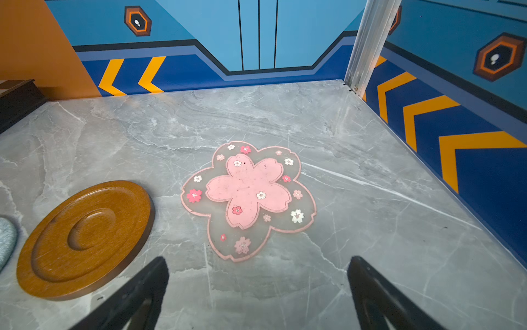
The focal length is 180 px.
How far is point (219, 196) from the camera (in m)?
0.218
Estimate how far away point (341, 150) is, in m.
0.266
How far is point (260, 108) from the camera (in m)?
0.342
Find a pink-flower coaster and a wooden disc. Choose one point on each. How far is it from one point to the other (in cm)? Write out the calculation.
Pink-flower coaster: pixel (249, 194), depth ≈ 21.9 cm
Wooden disc: pixel (90, 236), depth ≈ 18.6 cm
Offset across the image ≈ 16.3 cm
Depth offset = 21.9 - 18.6 = 3.3 cm
Distance = √(offset across the image² + depth offset²) = √(16.3² + 3.3²) = 16.6 cm
